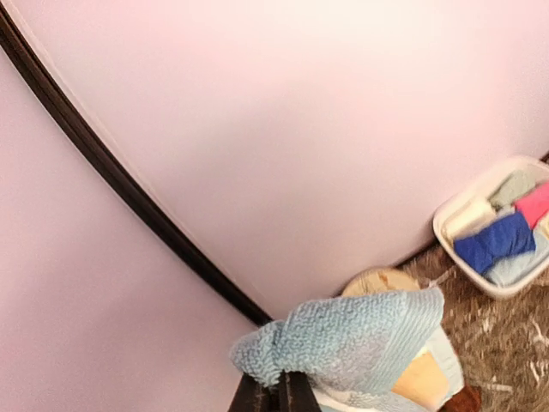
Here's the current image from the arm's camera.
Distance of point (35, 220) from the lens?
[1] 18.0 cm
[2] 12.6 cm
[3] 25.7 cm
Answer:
3
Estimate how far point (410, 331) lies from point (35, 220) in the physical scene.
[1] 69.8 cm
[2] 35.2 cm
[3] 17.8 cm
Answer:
2
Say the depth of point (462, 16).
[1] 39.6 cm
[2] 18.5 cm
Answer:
1
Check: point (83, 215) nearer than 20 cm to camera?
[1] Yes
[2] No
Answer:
2
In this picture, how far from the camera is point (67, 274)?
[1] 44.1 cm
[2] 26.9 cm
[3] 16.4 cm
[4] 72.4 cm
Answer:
2
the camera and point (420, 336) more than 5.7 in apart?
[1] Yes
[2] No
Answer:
2
